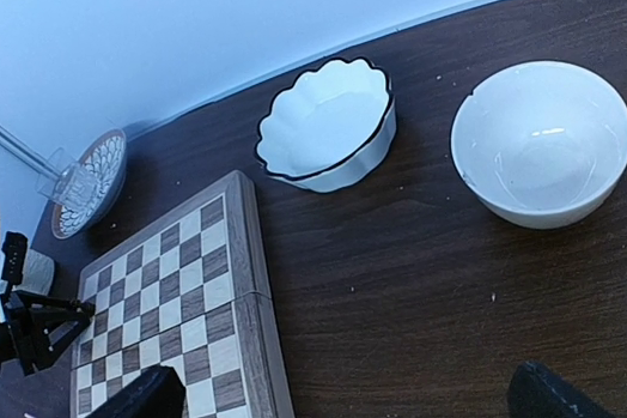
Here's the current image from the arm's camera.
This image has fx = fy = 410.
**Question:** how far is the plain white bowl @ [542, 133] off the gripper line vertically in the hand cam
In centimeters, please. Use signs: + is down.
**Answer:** -1.0

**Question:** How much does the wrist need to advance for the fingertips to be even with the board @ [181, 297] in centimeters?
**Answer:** 21.1

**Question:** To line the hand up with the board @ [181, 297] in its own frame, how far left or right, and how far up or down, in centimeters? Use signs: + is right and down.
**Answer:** -15.0, 15.3

